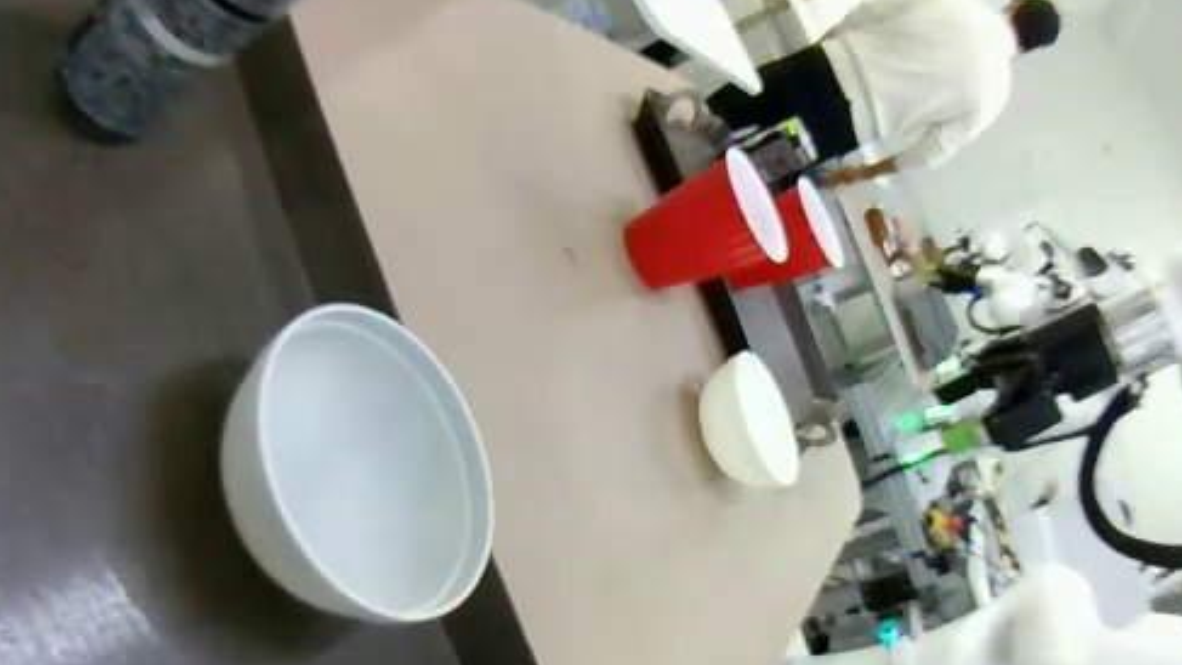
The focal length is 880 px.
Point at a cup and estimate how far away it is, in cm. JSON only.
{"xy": [714, 226], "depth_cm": 64.8}
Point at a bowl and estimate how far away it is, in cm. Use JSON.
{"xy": [353, 450], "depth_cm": 33.6}
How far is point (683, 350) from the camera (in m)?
0.732
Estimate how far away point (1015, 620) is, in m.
0.912
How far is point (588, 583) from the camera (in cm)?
48.4
